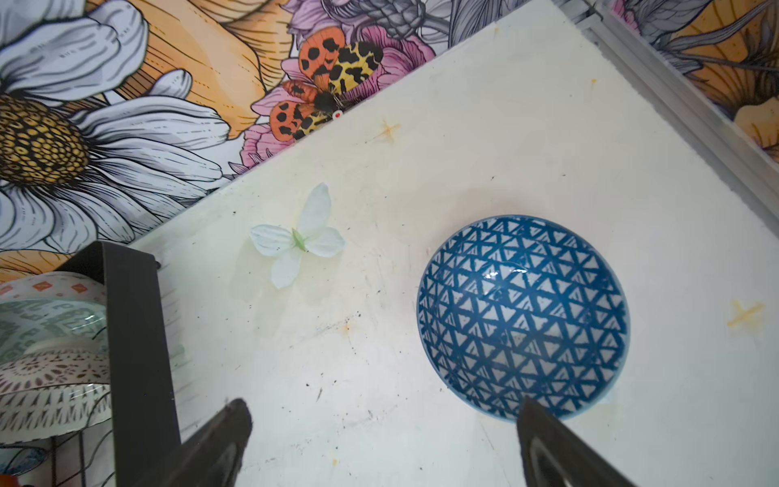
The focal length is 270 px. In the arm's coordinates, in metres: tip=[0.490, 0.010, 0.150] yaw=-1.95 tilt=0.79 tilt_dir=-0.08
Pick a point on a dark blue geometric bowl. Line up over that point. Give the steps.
Dark blue geometric bowl: pixel (523, 318)
Going straight down, the gripper lands at: (434, 370)
Gap right in the picture ≈ 0.067 m
Gap up in the picture ≈ 0.035 m
Picture right, in the arm's axes = (cos(yaw), sin(yaw)) = (cos(-1.95), sin(-1.95)) = (-0.370, -0.929)
Picture up, in the arm's axes = (-sin(yaw), cos(yaw)) = (0.929, -0.370)
Move = gap right × picture right + gap up × picture up = 0.067 × (-0.370, -0.929) + 0.035 × (0.929, -0.370) = (0.008, -0.075) m
Goal = tip + move = (0.490, 0.010) + (0.008, -0.075) = (0.498, -0.065) m
Distance to move = √(0.008² + (-0.075)²) = 0.075 m
Lined up before the move (within 0.02 m)? 0.075 ≥ 0.02, so no
